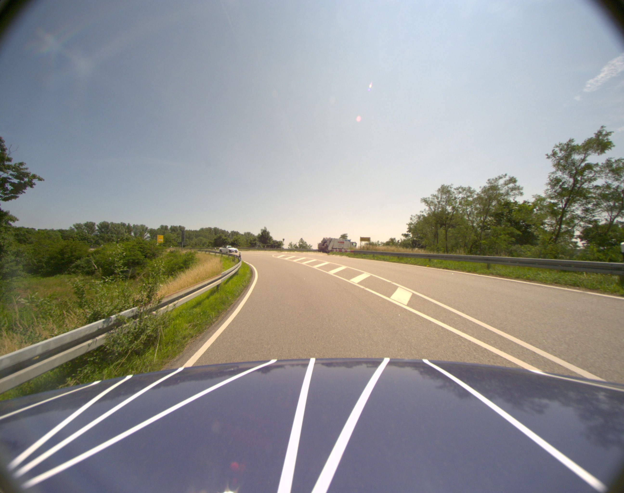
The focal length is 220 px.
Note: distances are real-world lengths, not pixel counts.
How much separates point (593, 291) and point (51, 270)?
65586 millimetres

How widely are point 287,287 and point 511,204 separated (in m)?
18.8

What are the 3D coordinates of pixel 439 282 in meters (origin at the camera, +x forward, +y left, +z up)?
(8.88, -5.10, -1.34)

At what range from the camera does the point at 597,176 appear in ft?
39.2

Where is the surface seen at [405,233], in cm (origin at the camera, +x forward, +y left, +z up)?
(4128, -1738, 299)

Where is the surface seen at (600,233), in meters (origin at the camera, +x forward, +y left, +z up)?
(11.63, -15.23, 0.80)

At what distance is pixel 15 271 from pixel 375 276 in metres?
40.4

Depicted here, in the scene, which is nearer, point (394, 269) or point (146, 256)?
point (394, 269)

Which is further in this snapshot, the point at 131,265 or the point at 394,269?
the point at 131,265

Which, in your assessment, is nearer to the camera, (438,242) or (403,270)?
(403,270)

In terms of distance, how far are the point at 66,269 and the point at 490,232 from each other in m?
64.2

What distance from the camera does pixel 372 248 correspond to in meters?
25.6

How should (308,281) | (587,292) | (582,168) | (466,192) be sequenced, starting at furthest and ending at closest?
(466,192), (582,168), (308,281), (587,292)

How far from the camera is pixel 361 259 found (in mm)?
22161

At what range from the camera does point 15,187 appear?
79.6 ft

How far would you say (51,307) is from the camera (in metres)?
19.6

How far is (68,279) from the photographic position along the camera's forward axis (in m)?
34.9

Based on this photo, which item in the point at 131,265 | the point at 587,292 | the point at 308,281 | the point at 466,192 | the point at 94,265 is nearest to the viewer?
the point at 587,292

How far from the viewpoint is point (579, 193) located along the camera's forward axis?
428 inches

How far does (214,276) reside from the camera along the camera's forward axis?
12.6 metres

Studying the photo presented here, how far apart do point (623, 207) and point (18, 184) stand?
4955 centimetres

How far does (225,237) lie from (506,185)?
3085 inches

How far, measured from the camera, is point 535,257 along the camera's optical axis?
11549 millimetres
